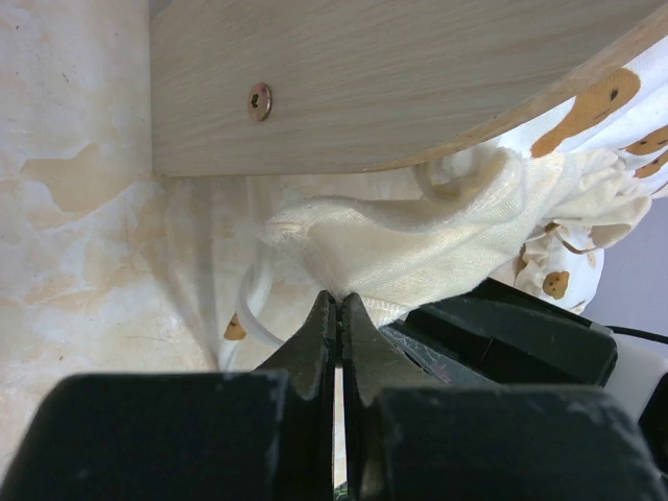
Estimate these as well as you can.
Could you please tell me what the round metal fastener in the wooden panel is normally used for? Holding furniture parts together
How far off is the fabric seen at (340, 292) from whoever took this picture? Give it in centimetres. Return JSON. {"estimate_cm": 14.2}
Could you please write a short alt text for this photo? A black gripper reaches toward cream cloth beside a wooden panel, above a marbled tan floor.
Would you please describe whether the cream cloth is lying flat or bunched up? The cream cloth is bunched up and creased.
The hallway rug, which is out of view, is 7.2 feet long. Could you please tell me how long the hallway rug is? 7.2 feet
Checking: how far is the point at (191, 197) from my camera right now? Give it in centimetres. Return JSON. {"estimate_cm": 22.0}
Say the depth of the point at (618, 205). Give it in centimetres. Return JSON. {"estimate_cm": 38.2}
